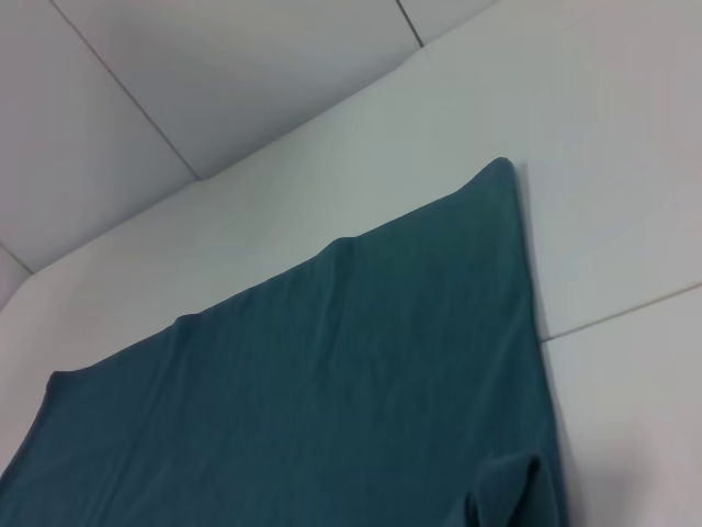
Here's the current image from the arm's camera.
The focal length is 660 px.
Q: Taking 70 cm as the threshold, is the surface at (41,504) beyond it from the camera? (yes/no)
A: no
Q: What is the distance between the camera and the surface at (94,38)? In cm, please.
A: Roughly 91.9 cm from the viewpoint.
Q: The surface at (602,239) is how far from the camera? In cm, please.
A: About 40.3 cm.
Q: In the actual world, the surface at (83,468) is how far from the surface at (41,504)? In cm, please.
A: Approximately 4.5 cm.
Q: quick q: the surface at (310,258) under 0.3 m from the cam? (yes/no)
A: no
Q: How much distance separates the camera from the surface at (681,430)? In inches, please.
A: It's about 11.3 in away.
